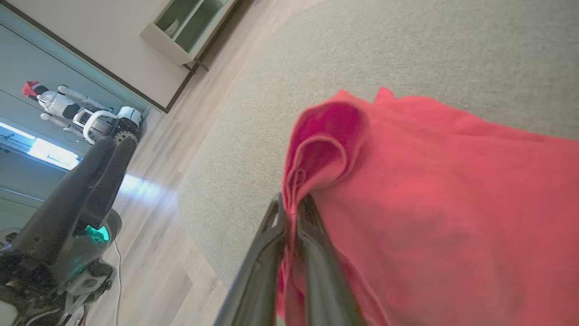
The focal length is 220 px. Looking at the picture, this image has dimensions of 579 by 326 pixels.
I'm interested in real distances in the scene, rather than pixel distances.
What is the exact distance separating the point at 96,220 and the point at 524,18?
34.4cm

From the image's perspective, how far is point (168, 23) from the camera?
5.831ft

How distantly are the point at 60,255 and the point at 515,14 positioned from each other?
1.202 feet

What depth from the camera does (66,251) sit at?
5.22 inches

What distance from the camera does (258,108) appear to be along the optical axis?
0.368 metres

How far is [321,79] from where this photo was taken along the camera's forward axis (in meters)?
0.287

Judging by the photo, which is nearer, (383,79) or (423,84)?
(423,84)

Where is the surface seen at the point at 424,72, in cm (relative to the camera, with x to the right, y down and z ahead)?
(11.9, -9.6, 19.3)

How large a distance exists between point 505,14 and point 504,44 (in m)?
0.036

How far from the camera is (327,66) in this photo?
292 mm

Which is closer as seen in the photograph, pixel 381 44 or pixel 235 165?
pixel 381 44

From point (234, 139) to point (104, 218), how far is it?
253mm

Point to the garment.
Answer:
(429, 190)

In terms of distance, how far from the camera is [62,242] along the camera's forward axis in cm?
12.9

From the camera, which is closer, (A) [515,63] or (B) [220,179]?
(A) [515,63]

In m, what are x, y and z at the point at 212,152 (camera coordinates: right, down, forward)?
(-0.144, -0.053, 0.416)

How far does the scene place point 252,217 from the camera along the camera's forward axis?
0.898 feet

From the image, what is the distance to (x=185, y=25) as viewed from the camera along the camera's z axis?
179.4 cm
